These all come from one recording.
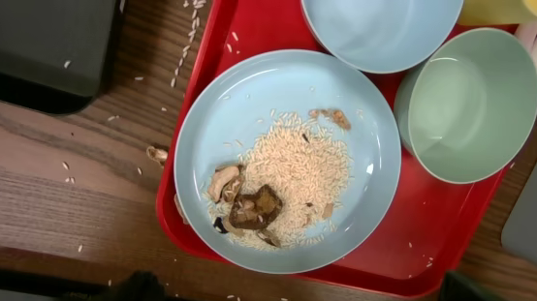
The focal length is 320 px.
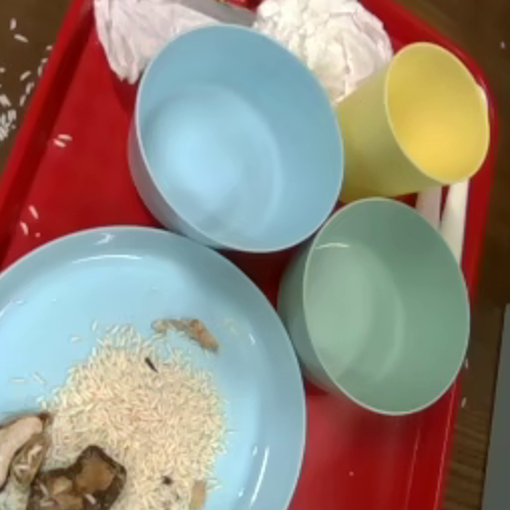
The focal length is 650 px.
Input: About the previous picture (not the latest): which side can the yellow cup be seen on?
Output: right
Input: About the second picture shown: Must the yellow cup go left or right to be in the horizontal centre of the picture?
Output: left
